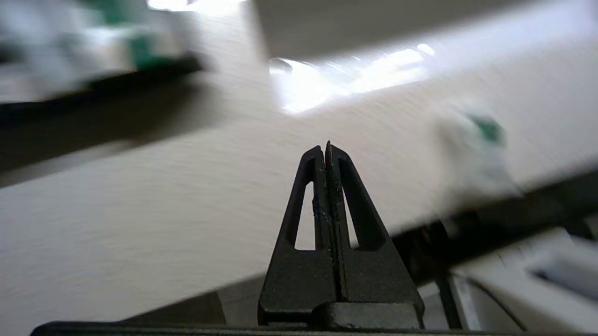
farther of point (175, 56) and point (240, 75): point (240, 75)
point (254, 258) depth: 10.8 inches
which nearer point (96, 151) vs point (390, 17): point (96, 151)
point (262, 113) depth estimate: 10.8 inches
